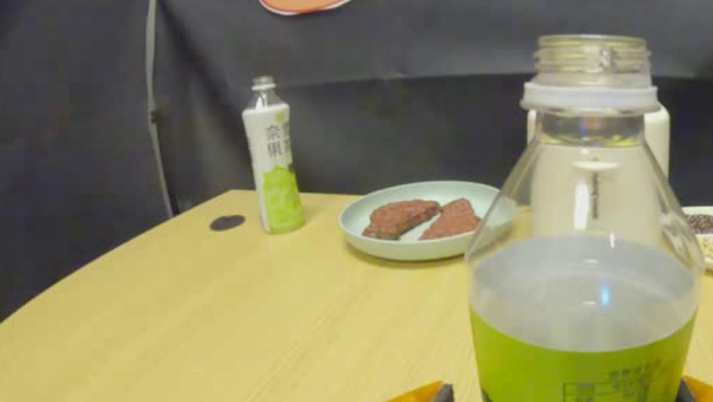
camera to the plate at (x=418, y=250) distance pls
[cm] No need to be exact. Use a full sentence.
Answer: From the viewpoint of this photo, the plate at (x=418, y=250) is 41 centimetres away.
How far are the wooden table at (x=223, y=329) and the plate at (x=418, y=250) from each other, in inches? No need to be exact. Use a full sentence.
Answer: As the crow flies, the wooden table at (x=223, y=329) to the plate at (x=418, y=250) is 8 inches.
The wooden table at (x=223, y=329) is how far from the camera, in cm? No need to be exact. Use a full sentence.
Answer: The distance between the lens and the wooden table at (x=223, y=329) is 36 centimetres.
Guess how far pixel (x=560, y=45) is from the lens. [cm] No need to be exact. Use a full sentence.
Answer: From where the picture was taken, pixel (x=560, y=45) is about 10 centimetres away.
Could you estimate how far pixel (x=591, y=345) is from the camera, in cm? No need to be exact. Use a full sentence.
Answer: In this image, the depth of pixel (x=591, y=345) is roughly 8 centimetres.
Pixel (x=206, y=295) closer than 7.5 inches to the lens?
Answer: nope
